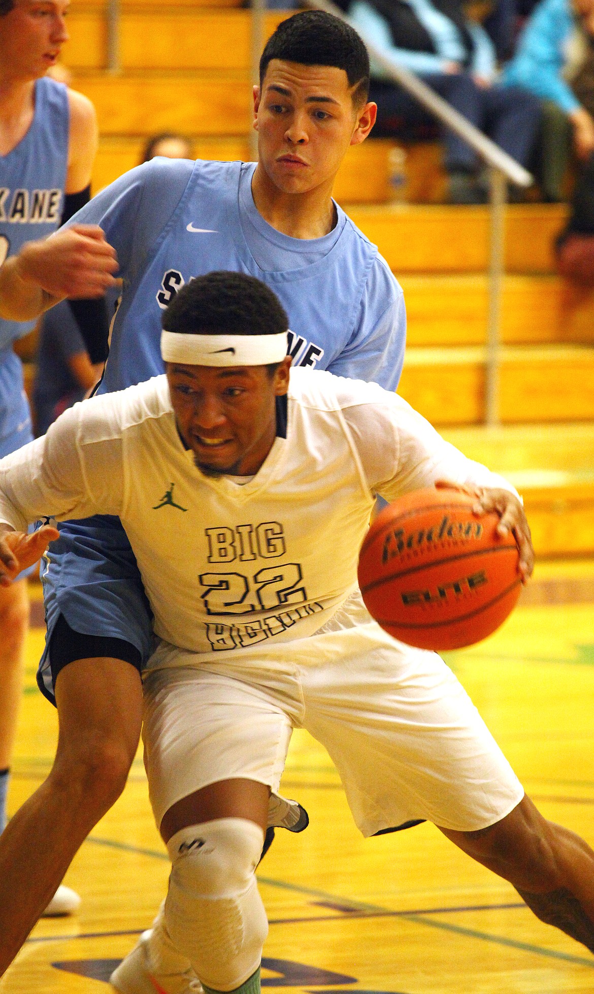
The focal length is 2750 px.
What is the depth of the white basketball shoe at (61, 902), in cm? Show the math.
Edge pixels: (65, 885), (46, 917)
Actual span across the line of sight ≈ 9.4 cm
Apparent span = sqrt((65 - 46)^2 + (917 - 885)^2) = 37 px
Distance from the camera = focal length * actual span / apparent span = 2750 * 9.4 / 37 = 698.6 cm
